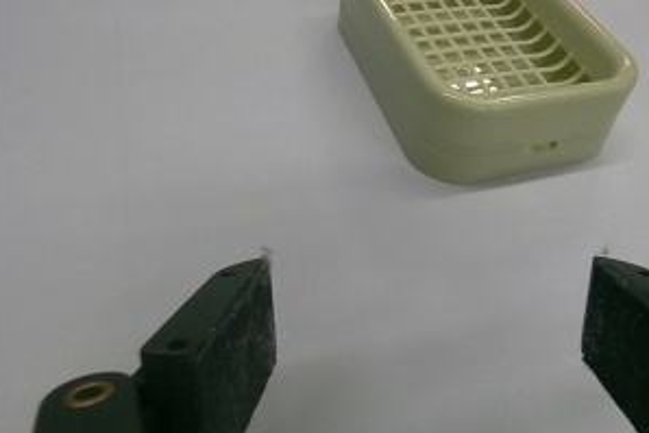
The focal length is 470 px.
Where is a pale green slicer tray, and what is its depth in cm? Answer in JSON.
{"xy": [501, 77], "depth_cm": 18.3}
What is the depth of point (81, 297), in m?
0.134
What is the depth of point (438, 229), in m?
0.160
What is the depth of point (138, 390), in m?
0.068
